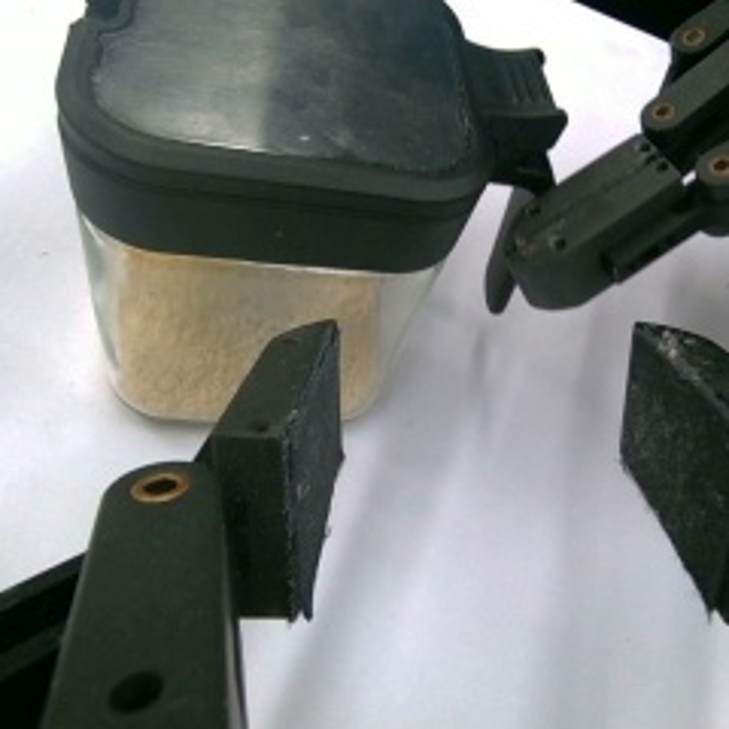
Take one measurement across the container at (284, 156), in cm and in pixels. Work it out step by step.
True span ≈ 6.9 cm
Edges: (80, 211), (469, 211)
Span in the image = 469 - 80 = 389 px
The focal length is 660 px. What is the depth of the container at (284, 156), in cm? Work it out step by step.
Depth = focal length × true span / span in the image = 660 × 6.9 / 389 = 11.7 cm
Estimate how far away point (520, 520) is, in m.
0.178
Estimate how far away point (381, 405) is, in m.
0.186
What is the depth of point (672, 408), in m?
0.090
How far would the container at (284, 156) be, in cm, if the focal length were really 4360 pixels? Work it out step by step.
Depth = focal length × true span / span in the image = 4360 × 6.9 / 389 = 77.3 cm
